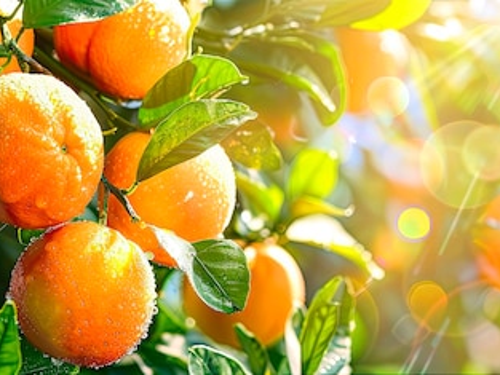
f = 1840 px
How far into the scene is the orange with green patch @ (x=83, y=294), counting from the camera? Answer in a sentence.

It's roughly 86.7 cm from the lens.

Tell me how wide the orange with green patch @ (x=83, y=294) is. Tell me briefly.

Looks like 6.9 cm.

